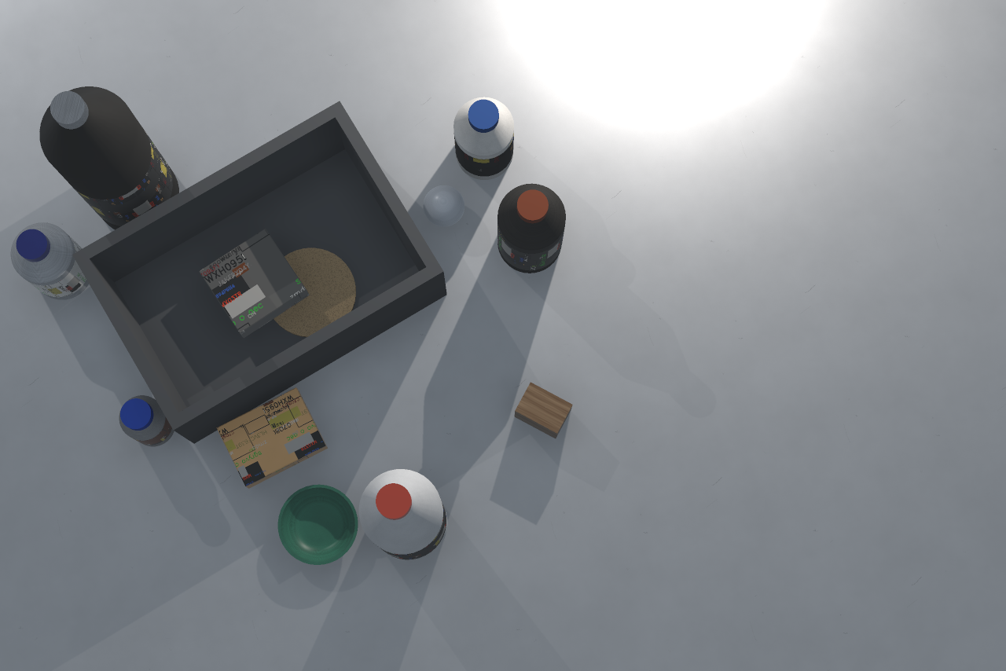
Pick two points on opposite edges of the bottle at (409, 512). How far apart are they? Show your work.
Actual span ≈ 7.5 cm
Opposite edges: (363, 531), (441, 500)
Apparent span = sqrt((441 - 363)^2 + (531 - 500)^2) = 84 px
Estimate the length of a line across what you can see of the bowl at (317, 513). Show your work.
Actual span ≈ 7.9 cm
Opposite edges: (317, 485), (317, 564)
Apparent span = 564 - 485 = 79 px
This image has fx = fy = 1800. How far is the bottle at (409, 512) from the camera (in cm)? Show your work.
Distance from the camera = focal length * actual span / apparent span = 1800 * 7.5 / 84 = 160.7 cm
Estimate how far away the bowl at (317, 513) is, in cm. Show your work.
Distance from the camera = focal length * actual span / apparent span = 1800 * 7.9 / 79 = 180.0 cm
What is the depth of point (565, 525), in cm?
182.6
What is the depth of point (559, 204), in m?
1.76
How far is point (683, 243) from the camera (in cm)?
187.5
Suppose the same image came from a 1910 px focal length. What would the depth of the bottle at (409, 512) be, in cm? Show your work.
Distance from the camera = focal length * actual span / apparent span = 1910 * 7.5 / 84 = 170.5 cm
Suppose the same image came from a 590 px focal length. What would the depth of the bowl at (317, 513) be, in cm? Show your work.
Distance from the camera = focal length * actual span / apparent span = 590 * 7.9 / 79 = 59.0 cm
